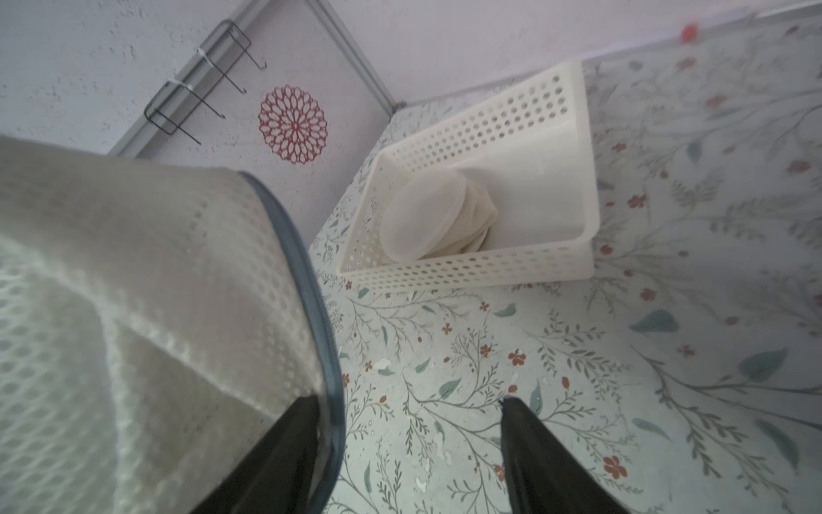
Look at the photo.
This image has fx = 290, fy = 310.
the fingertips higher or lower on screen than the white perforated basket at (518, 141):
Lower.
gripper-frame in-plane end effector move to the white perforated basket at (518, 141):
Right: 16.9 cm / up: 3.1 cm.
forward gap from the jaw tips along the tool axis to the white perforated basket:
41.4 cm.
